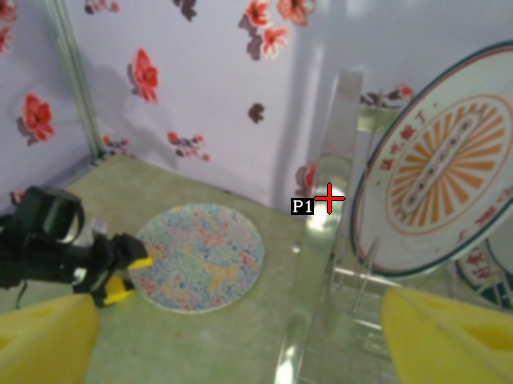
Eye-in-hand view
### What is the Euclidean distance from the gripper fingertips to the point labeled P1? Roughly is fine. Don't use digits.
twelve centimetres

